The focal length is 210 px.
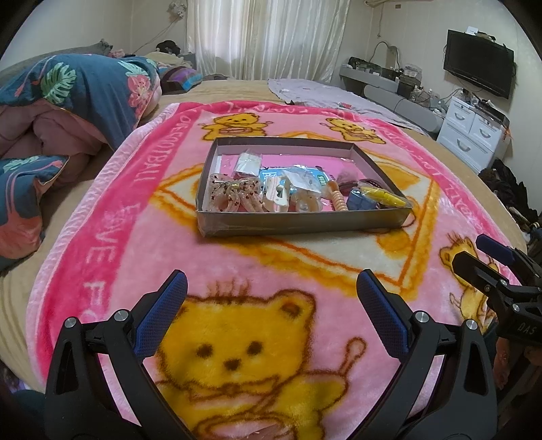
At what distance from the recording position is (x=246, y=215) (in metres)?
0.23

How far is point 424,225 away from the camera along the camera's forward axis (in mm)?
289

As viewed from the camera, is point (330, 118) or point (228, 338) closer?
point (228, 338)

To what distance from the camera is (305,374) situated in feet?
0.43

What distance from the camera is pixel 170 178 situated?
0.34 metres

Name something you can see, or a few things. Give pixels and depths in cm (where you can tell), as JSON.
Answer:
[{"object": "folded floral duvet", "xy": [68, 102]}, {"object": "wall TV", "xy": [478, 68]}, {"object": "shallow grey cardboard box", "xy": [298, 224], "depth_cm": 24.5}, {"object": "yellow packet", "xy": [383, 198], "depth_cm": 26.1}, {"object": "clear bow clip", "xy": [234, 195]}, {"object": "pink bear-print blanket", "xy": [271, 271], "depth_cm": 21.4}]

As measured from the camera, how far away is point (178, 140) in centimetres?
45.2

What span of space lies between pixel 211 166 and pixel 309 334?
0.940ft

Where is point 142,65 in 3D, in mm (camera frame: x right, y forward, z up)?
(-394, 427, 466)

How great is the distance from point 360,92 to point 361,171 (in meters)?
2.60

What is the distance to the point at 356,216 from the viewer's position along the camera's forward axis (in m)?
0.25

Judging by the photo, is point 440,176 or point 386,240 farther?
point 440,176

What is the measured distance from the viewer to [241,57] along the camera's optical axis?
2.04 metres

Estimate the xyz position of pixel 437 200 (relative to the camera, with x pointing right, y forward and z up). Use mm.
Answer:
(378, 358, 34)

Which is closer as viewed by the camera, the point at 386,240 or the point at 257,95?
the point at 386,240

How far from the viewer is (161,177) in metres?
0.34

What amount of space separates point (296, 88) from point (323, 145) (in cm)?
102.8

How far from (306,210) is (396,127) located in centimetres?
76.1
